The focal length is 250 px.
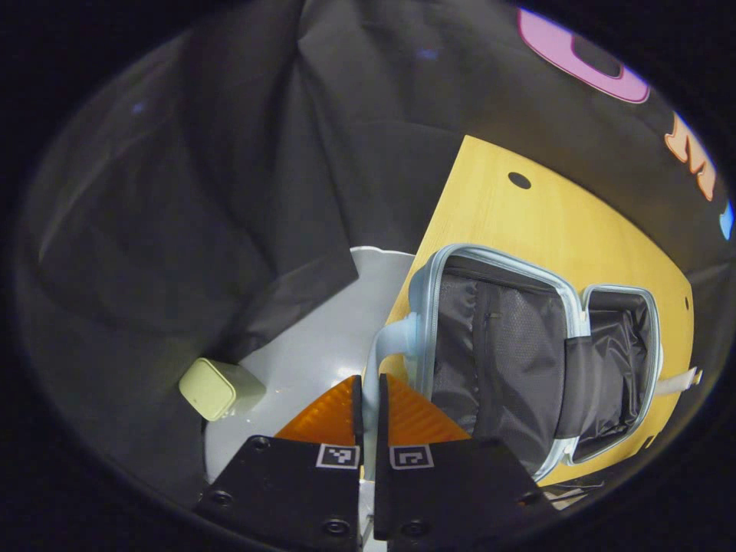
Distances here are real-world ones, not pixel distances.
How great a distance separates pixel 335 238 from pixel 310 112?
0.449 m

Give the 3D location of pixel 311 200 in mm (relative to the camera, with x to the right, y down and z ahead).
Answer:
(-150, -227, 612)

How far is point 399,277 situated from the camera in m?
0.989

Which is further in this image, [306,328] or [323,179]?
[306,328]

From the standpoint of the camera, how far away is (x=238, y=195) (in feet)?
1.419

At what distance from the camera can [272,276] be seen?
2.225 feet

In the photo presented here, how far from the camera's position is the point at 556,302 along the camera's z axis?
0.786 ft

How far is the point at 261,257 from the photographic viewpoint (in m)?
0.601

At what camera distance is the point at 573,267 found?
0.327 meters

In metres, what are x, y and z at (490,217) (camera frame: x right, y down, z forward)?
(0.202, -0.112, 0.362)

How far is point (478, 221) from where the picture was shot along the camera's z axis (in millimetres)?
357

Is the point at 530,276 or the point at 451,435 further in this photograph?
the point at 530,276

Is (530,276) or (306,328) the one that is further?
(306,328)

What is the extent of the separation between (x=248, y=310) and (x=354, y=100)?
27.14 inches

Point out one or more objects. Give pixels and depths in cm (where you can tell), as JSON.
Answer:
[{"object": "grey floor", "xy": [313, 345], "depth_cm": 86.1}, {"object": "light blue suitcase", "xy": [424, 307]}, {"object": "pale green box", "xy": [213, 389], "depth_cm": 54.3}, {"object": "wooden table", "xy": [535, 222], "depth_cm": 36.5}]

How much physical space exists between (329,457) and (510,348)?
0.242 meters

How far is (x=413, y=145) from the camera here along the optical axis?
0.553 meters

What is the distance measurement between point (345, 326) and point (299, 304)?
19.6 centimetres
